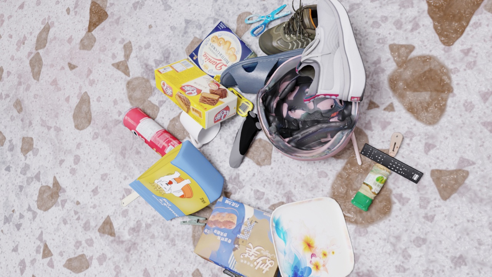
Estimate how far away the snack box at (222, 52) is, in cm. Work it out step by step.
Edges: (239, 37), (206, 73)
Real span parallel to the image plane ~ 13.9 cm
Apparent span = sqrt((239 - 206)**2 + (73 - 37)**2) = 49 px
Focal length ~ 350 px
Depth = focal length * real span / apparent span = 350 * 13.9 / 49 = 99.3 cm
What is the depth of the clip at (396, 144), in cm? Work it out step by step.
Edges: (399, 132), (390, 155)
Real span parallel to the image plane ~ 5.8 cm
Apparent span = sqrt((399 - 390)**2 + (155 - 132)**2) = 25 px
Depth = focal length * real span / apparent span = 350 * 5.8 / 25 = 81.2 cm
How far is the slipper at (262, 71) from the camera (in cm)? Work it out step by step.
Edges: (223, 71), (300, 54)
Real span parallel to the image plane ~ 20.5 cm
Apparent span = sqrt((300 - 223)**2 + (71 - 54)**2) = 79 px
Depth = focal length * real span / apparent span = 350 * 20.5 / 79 = 90.8 cm
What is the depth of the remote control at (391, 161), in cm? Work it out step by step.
Edges: (362, 148), (420, 178)
Real span parallel to the image plane ~ 15.1 cm
Apparent span = sqrt((420 - 362)**2 + (178 - 148)**2) = 65 px
Depth = focal length * real span / apparent span = 350 * 15.1 / 65 = 81.3 cm
